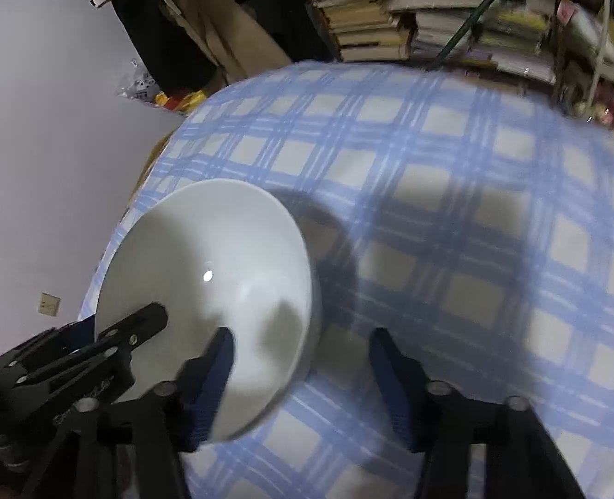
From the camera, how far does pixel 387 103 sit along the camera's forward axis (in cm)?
18.8

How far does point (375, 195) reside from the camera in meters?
0.17

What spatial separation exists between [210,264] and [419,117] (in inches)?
6.80

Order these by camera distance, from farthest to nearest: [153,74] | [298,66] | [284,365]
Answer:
[153,74] → [298,66] → [284,365]

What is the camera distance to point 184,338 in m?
0.17

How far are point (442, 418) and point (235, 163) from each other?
23.1 centimetres

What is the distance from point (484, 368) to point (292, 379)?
0.293 ft

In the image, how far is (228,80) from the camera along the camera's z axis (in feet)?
2.61

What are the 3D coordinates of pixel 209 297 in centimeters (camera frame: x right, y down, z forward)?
(-6.3, 3.1, 17.6)

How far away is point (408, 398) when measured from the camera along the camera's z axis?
7.1 cm

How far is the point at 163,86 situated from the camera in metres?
0.72

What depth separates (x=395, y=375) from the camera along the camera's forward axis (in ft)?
0.27

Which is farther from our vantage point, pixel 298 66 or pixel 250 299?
pixel 298 66

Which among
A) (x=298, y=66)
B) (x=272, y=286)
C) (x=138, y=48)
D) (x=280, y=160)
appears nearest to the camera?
(x=272, y=286)

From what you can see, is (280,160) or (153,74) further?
(153,74)

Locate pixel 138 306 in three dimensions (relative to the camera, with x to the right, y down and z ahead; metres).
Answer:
(-0.107, 0.036, 0.155)

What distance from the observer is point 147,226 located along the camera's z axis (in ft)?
0.50

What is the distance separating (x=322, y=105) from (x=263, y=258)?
0.461 feet

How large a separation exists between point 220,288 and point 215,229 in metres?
0.04

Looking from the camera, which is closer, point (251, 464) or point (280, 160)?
point (251, 464)

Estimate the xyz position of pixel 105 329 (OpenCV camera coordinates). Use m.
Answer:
(-0.119, 0.047, 0.133)

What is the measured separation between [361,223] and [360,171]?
0.123 feet

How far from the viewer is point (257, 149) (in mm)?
227
